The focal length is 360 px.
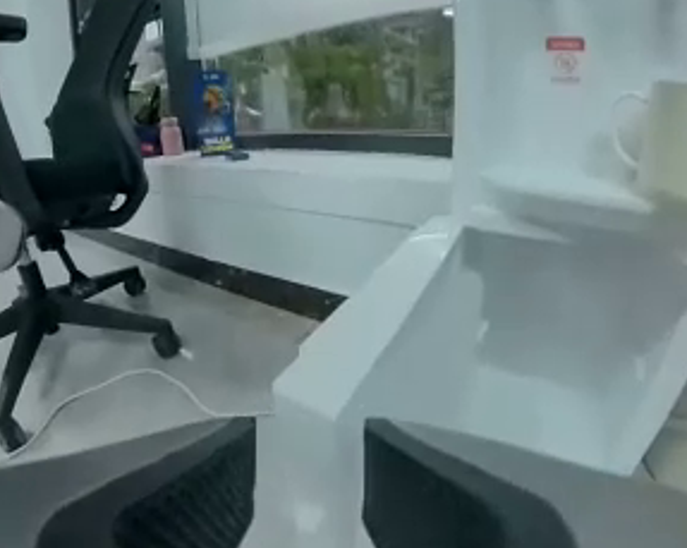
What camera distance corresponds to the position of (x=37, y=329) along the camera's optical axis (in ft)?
2.134

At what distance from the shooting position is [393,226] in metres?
0.717

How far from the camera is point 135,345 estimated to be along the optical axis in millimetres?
824

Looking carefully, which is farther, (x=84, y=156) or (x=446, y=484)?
(x=84, y=156)

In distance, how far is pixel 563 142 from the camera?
304 mm

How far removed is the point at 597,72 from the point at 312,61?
953mm

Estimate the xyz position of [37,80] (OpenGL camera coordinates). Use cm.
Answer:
(-154.7, 96.9, -129.8)

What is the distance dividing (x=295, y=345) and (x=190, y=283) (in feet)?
1.644

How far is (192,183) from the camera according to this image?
96.2cm

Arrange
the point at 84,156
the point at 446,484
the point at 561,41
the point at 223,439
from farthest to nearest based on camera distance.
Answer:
the point at 84,156 → the point at 561,41 → the point at 223,439 → the point at 446,484

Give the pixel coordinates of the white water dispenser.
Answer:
(606, 53)

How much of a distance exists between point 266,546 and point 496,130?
0.582 meters

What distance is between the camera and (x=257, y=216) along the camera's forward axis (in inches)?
34.95

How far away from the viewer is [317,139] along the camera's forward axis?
1043mm

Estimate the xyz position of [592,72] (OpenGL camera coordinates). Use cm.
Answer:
(22.9, 17.3, -26.7)

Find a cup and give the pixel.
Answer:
(683, 144)

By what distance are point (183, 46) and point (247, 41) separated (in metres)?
0.297

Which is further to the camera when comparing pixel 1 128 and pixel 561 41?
pixel 1 128

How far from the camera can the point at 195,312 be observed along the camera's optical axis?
96.5 cm
